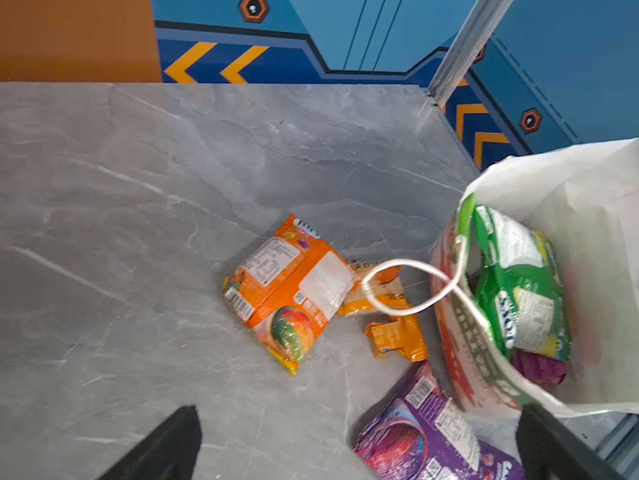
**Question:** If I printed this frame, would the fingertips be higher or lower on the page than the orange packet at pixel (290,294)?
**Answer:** The fingertips are lower in the frame.

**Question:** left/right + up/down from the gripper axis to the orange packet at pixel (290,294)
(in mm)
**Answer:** Move the gripper 77 mm left and 138 mm down.

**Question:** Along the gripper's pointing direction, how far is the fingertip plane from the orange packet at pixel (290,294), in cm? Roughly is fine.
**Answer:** 25 cm more.

